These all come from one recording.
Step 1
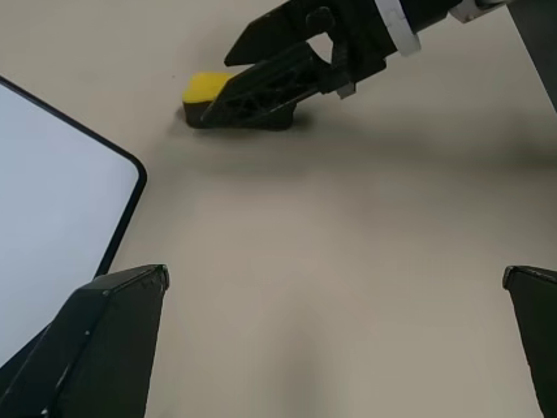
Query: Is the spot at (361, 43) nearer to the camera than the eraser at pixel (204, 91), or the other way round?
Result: spot at (361, 43)
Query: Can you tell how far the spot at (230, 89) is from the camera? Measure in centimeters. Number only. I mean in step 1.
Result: 28.5
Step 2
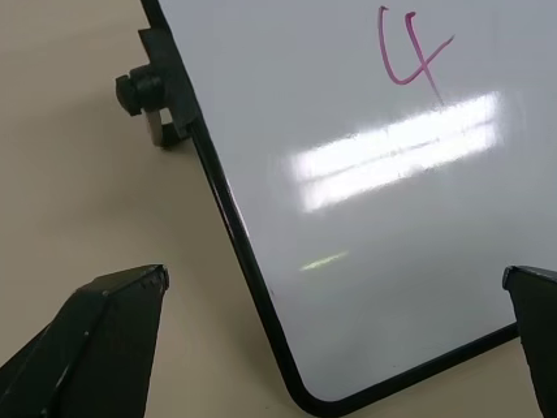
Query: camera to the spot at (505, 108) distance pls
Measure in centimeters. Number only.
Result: 17.4
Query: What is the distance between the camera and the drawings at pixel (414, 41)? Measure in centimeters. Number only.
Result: 17.4
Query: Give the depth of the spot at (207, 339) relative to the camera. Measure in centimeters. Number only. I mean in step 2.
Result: 18.1
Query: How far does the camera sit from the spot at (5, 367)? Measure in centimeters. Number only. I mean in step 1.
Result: 6.4
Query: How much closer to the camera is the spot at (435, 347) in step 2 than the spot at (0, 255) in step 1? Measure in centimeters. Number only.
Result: 5.2
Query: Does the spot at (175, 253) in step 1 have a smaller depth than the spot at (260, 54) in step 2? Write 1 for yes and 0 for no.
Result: 0
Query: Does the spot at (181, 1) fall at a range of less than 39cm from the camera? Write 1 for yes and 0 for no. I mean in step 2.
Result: 1
